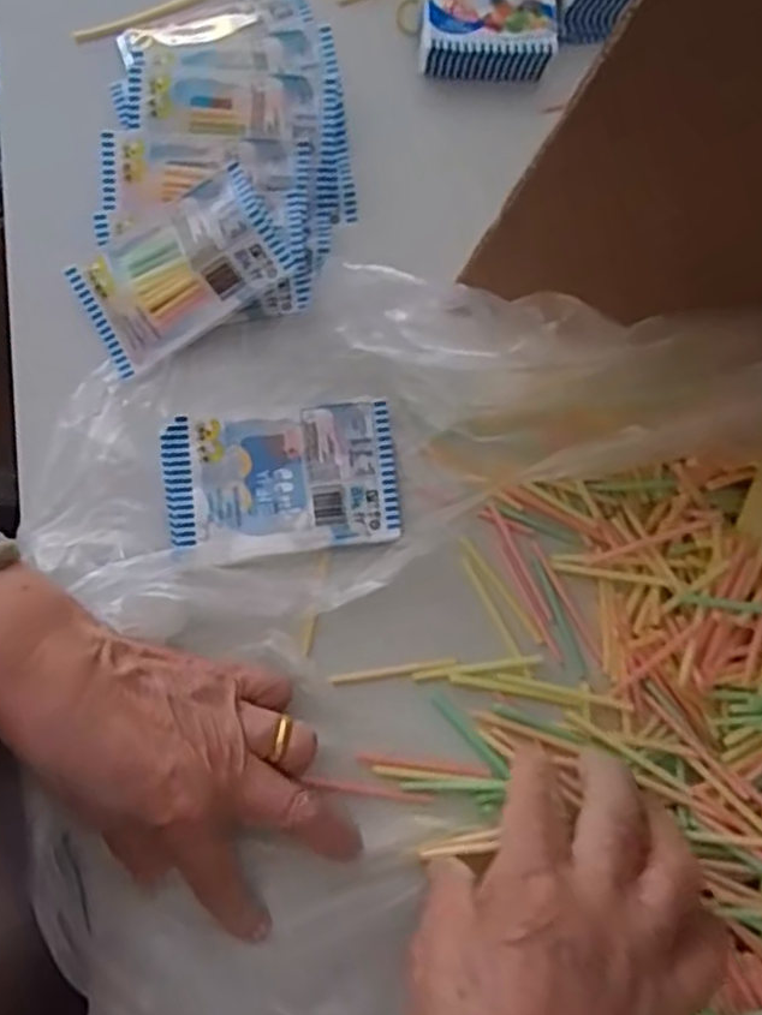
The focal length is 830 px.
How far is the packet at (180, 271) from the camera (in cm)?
40.9
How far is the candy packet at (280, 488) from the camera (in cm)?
40.1
